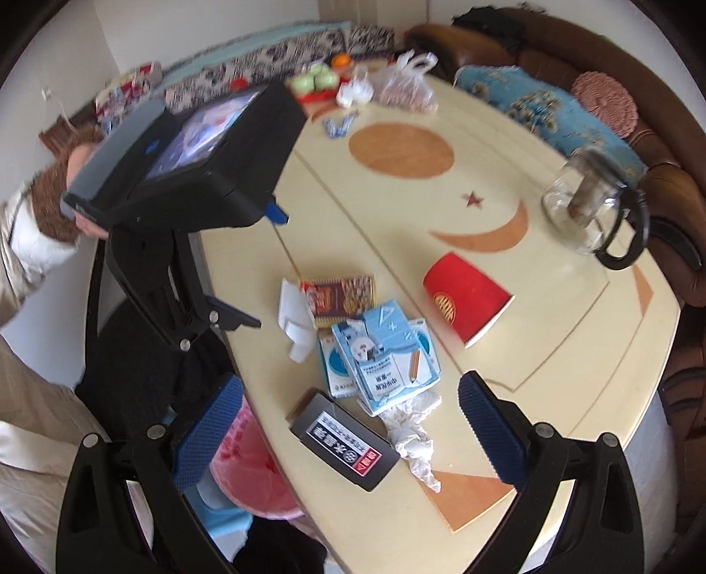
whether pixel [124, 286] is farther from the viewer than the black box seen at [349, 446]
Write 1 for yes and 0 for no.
0
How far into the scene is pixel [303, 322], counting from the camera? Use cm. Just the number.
30.3
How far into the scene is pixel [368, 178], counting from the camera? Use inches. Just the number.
16.0
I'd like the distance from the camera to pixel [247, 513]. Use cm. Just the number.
53.6
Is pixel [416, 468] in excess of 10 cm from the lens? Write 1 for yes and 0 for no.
1
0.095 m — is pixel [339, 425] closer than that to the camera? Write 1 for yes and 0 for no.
0
